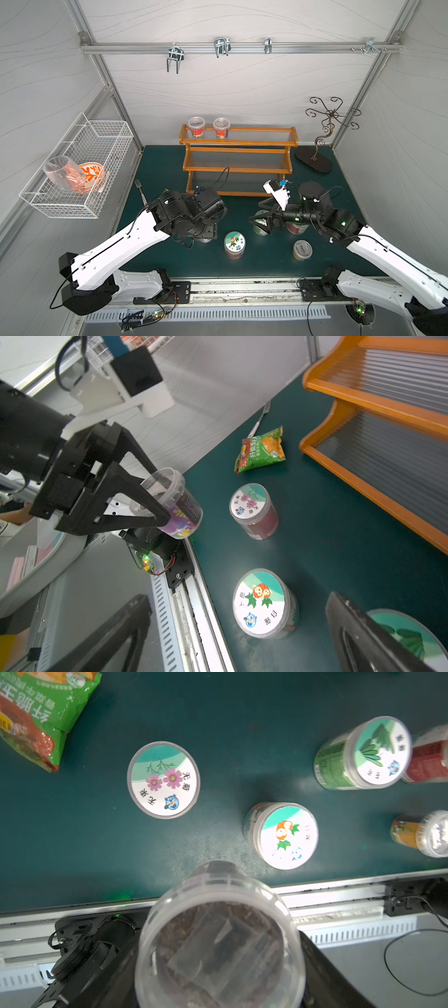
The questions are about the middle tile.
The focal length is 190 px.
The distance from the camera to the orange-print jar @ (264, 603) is 27 centimeters.
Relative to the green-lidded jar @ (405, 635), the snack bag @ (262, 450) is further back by 32 centimeters.
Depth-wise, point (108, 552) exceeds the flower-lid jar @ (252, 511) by 30 centimeters.
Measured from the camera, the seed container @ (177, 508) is 22 centimeters away.
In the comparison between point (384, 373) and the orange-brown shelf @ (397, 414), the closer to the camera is the orange-brown shelf @ (397, 414).
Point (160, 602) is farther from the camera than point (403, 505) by 14 centimeters.
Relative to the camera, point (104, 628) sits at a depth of 7 centimeters.
